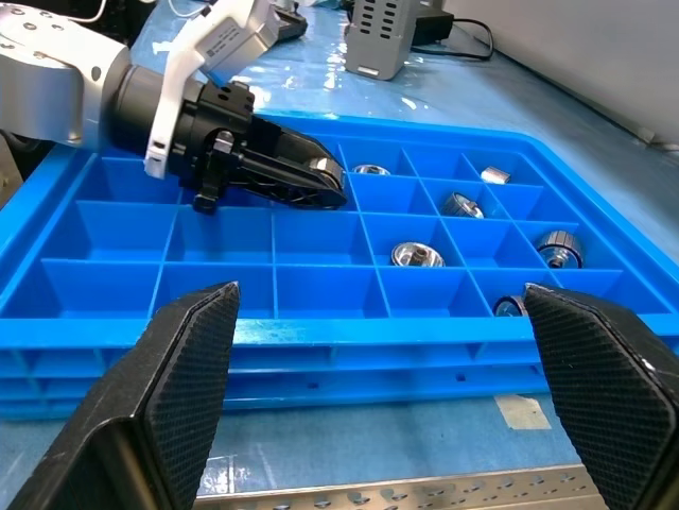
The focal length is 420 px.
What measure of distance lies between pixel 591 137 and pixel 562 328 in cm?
60.5

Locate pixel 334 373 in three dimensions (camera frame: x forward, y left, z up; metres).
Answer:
(0.184, -0.001, -0.052)

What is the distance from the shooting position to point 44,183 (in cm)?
22.2

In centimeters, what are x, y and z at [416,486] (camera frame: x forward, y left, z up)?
(16.2, -3.3, -9.1)

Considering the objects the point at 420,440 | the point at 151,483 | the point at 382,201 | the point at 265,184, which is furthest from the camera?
the point at 382,201

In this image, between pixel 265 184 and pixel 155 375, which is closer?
pixel 155 375

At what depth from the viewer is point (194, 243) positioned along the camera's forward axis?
0.251 m

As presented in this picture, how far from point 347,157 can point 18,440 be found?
267mm

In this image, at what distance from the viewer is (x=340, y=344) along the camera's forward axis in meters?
0.158

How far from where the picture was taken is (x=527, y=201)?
1.066 ft

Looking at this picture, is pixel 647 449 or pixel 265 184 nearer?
pixel 647 449

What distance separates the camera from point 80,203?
23.4 centimetres

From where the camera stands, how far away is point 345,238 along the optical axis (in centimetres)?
26.6

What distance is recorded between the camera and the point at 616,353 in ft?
0.229

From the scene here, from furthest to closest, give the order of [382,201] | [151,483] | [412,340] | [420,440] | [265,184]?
[382,201], [265,184], [420,440], [412,340], [151,483]

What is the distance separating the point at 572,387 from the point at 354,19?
2.042 ft

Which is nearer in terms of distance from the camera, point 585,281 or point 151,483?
point 151,483

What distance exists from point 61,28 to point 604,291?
0.338 m

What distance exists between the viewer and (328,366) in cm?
17.1

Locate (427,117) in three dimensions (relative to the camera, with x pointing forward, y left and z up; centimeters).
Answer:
(52.9, -12.1, 17.6)

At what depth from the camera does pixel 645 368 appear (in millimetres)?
65

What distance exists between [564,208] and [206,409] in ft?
0.994

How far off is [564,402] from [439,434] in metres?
0.125
